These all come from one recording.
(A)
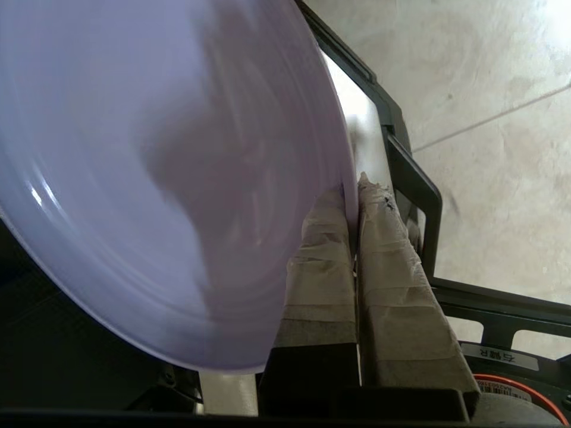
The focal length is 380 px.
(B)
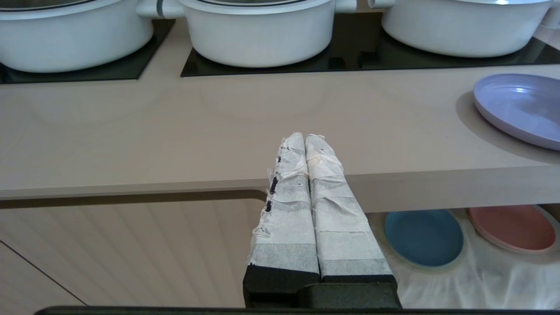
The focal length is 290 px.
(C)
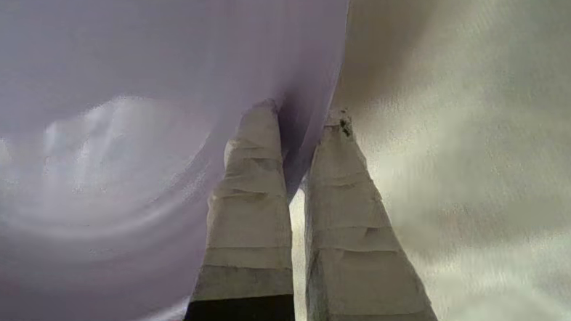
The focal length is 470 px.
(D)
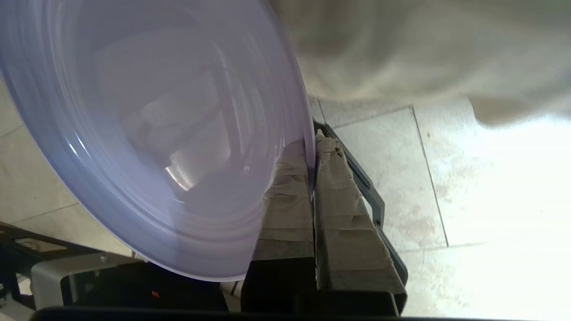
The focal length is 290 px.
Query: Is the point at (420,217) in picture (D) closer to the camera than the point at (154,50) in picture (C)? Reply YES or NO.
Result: NO
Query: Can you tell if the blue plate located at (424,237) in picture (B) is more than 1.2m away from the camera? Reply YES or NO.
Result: NO
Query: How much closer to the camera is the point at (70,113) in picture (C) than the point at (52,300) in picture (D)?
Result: 0.18m
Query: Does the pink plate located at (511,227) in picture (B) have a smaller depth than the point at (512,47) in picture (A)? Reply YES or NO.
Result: NO
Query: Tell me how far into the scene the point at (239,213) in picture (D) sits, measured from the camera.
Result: 0.20m
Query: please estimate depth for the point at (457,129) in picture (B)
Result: 0.42m
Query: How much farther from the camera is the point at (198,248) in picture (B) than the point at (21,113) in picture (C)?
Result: 0.28m
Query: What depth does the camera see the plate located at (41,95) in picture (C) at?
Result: 0.18m
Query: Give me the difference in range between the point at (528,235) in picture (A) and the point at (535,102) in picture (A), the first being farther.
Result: 0.08m
